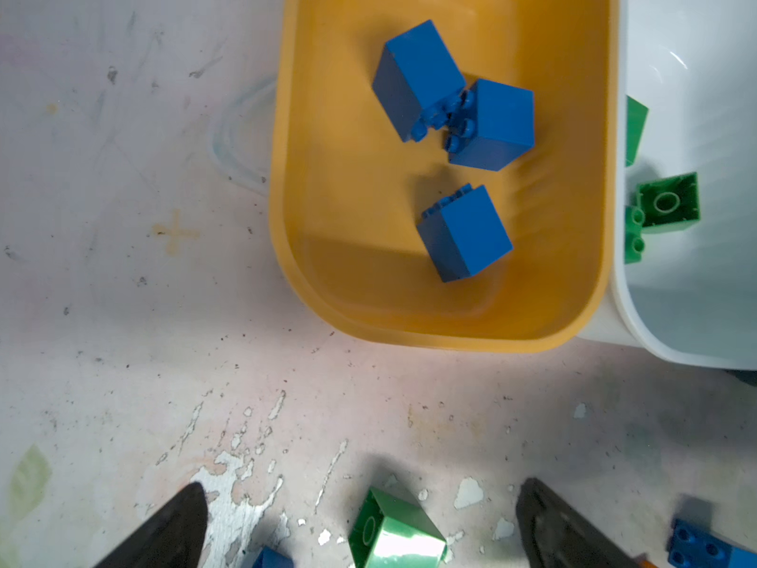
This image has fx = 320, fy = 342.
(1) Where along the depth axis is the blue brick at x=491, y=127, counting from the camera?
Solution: 18 cm
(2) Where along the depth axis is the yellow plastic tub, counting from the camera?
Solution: 20 cm
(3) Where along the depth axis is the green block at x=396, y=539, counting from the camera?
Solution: 16 cm
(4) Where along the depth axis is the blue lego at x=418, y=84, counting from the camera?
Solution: 17 cm
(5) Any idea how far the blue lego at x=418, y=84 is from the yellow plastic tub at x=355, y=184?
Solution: 6 cm
